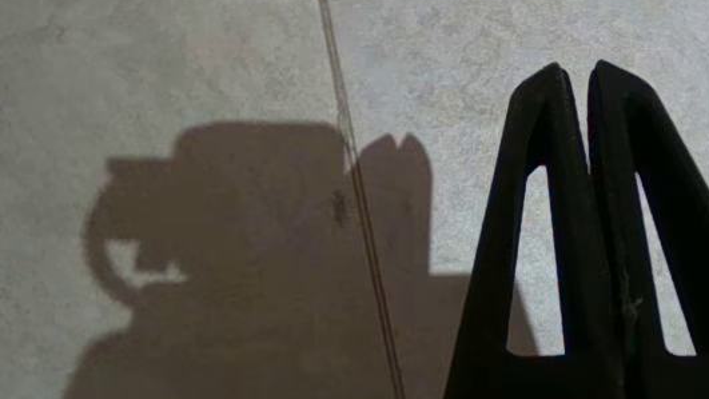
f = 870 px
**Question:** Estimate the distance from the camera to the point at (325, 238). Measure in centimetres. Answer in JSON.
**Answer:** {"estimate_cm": 27.1}

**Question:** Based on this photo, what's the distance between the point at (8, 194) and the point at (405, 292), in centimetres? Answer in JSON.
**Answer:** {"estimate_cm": 12.0}

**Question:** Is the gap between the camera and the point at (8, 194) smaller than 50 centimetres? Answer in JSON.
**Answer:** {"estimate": true}

